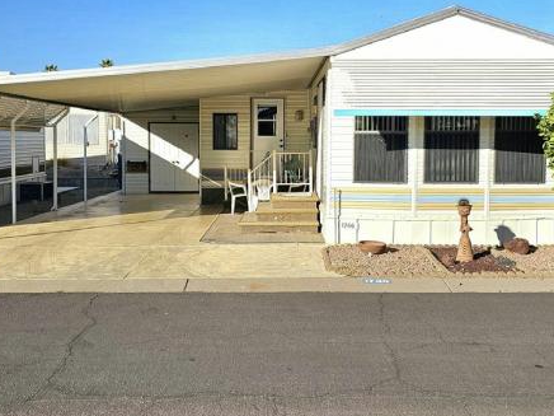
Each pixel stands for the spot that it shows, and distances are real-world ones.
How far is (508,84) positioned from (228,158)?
8.06 metres

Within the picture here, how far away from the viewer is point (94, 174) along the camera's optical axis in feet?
112

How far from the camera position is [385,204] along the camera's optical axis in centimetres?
1124

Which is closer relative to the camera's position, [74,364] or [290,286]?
[74,364]

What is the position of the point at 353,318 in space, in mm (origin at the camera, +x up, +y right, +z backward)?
(-1163, 810, -6930)

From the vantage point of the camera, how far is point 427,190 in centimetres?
1120

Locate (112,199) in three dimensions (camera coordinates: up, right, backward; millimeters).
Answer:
(277, -5046, -20195)

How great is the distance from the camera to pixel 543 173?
11.2 m

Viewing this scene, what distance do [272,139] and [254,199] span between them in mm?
2373

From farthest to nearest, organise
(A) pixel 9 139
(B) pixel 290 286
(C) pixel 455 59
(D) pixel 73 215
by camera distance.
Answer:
(A) pixel 9 139 > (D) pixel 73 215 > (C) pixel 455 59 > (B) pixel 290 286

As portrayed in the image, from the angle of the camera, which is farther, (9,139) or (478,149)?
(9,139)

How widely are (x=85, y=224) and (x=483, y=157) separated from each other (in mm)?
8391

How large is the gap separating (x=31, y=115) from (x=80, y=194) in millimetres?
7793

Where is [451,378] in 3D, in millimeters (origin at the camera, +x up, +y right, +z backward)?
(-1327, 1363, -5133)

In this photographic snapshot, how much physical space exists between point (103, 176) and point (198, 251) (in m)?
23.4

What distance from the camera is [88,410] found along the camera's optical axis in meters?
4.53

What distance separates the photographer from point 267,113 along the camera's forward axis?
651 inches

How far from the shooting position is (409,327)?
6596mm

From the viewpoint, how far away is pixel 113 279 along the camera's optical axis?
892cm

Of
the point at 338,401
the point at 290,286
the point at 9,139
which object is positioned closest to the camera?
the point at 338,401

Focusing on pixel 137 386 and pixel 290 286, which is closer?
pixel 137 386

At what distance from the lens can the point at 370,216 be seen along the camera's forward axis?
37.0 feet

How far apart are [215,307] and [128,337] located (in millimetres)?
1369
